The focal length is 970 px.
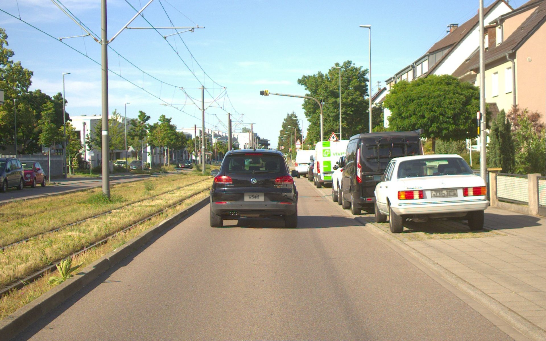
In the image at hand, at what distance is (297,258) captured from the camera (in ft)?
46.9

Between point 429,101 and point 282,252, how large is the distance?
2524cm

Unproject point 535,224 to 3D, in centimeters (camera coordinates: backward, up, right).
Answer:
(-1941, -113, 527)

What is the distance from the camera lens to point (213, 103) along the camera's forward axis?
78095 mm

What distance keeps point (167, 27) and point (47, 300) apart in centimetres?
2414

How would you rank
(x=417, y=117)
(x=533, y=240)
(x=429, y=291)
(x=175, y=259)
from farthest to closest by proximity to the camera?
1. (x=417, y=117)
2. (x=533, y=240)
3. (x=175, y=259)
4. (x=429, y=291)

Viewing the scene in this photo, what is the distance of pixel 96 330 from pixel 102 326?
0.14 meters

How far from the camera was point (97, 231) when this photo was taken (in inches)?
745

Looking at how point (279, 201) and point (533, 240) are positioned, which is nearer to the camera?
point (533, 240)

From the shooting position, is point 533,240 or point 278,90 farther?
point 278,90

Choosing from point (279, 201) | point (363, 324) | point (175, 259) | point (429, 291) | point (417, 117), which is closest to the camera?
point (363, 324)

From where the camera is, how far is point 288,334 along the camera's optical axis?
821 cm

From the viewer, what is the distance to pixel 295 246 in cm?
1622

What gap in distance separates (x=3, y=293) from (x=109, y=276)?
1.45 metres

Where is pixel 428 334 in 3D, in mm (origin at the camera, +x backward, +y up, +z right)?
(-8347, -1422, 1351)

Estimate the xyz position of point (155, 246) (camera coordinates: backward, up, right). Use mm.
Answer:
(-16075, -1309, -1915)

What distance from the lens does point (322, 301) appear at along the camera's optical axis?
1000 centimetres

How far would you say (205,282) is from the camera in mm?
11434

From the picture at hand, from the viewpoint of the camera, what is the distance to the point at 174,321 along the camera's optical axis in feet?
29.0

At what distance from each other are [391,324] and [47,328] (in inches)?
119

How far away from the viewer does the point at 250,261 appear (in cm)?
1377

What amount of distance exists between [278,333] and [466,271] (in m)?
4.82

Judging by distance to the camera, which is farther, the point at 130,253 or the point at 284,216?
the point at 284,216
